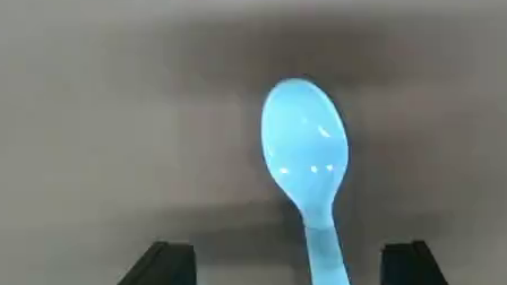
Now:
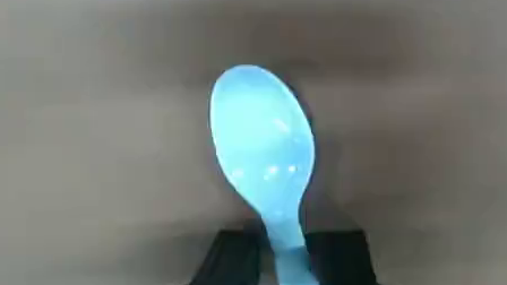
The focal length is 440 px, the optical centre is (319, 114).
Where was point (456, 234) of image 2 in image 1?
[460, 221]
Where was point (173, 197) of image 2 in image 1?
[217, 189]
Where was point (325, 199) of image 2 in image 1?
[347, 191]
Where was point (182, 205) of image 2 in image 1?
[225, 196]
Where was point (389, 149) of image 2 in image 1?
[402, 147]
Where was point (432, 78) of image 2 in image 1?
[438, 86]
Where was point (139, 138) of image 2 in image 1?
[190, 139]
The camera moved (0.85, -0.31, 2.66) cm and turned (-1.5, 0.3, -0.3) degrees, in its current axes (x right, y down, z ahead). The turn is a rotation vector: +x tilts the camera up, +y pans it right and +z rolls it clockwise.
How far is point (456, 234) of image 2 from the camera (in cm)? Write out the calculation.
Match in image 1: (460, 221)
Lens distortion: small
With the camera's turn undone = (460, 221) rotated by (1.5, -0.3, 0.3) degrees = (456, 209)
Disparity in y = 209 − 234 = -25 px
Pixels from centre = 209 − 114 = 95 px
Depth = (focal length × move down − pixels from centre × move ahead) / disparity = (440 × (-0.31) − 95 × 2.66) / (-25) = (-136.4 − 252.7) / (-25) = -389.1 / (-25) = 15.6 cm
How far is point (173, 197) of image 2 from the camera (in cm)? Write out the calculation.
Match in image 1: (217, 189)
Lens distortion: small
With the camera's turn undone = (217, 189) rotated by (1.5, -0.3, 0.3) degrees = (215, 177)
Disparity in x = 215 − 173 = 42 px
Pixels from centre = 215 − 319 = -104 px
Depth = (focal length × move right − pixels from centre × move ahead) / disparity = (440 × 0.85 − (-104) × 2.66) / 42 = (374 − (-276.64)) / 42 = 650.64 / 42 = 15.5 cm
